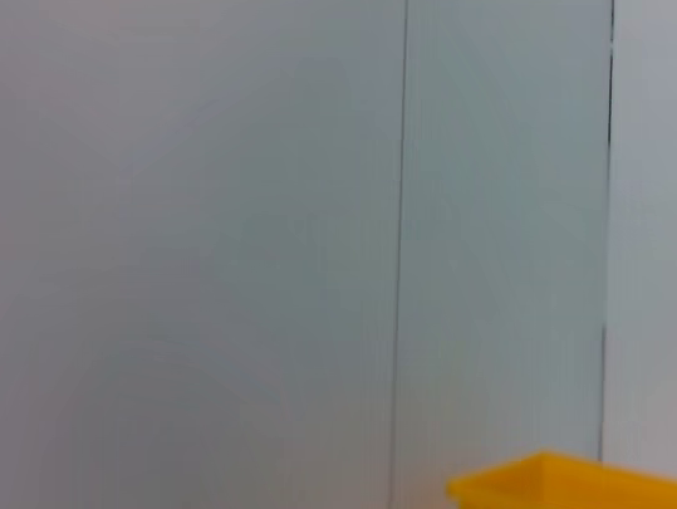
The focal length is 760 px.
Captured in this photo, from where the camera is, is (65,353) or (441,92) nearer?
(65,353)

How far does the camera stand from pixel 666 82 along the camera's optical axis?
881mm

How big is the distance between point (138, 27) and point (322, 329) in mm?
238

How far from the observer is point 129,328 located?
0.439 m

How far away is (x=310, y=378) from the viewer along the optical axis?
543 millimetres

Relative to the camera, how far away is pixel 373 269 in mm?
592

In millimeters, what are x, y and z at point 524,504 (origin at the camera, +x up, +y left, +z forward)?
(-171, -127, 527)

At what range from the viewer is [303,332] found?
21.15 inches

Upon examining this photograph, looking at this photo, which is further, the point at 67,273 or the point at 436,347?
the point at 436,347

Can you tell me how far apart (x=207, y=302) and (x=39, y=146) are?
0.444ft

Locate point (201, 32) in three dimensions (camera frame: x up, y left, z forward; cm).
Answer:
(13.6, 8.4, 47.0)

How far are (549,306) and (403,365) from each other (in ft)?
0.844

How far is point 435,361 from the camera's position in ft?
2.144

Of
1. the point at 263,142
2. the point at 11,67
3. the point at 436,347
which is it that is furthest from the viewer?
the point at 436,347

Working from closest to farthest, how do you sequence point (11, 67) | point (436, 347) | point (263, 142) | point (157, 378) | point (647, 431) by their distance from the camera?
1. point (11, 67)
2. point (157, 378)
3. point (263, 142)
4. point (436, 347)
5. point (647, 431)

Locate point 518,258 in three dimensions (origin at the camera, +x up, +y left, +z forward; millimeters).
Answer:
(-4, -179, 760)

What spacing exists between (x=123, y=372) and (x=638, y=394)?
0.659 metres

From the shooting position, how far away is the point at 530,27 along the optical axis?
773 mm

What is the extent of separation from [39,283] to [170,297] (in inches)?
3.07

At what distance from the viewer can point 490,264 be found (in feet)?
2.363

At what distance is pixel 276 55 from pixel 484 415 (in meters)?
0.387

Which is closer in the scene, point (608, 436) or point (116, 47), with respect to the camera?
point (116, 47)

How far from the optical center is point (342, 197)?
56.6 centimetres
